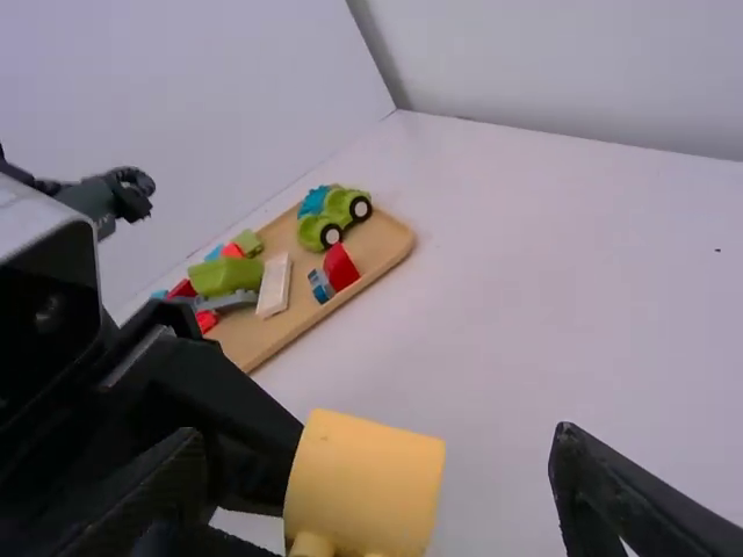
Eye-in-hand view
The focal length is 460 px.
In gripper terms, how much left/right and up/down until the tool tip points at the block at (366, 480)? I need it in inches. 0.1 in to the left; 0.3 in down
